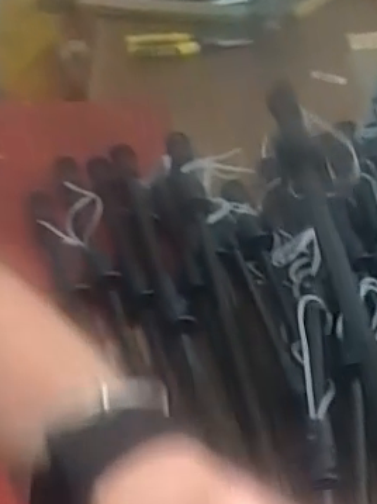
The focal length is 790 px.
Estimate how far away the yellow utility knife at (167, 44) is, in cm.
94.4
